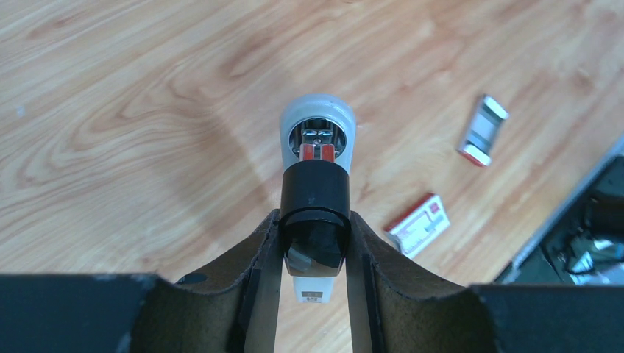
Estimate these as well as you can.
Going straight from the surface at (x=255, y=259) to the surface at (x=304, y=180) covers 0.04m.
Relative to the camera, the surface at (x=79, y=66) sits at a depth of 0.22m.
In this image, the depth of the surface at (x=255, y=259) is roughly 0.08m.
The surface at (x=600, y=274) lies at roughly 0.46m from the camera.
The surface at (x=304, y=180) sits 0.12m from the camera.
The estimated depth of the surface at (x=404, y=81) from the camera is 0.31m.
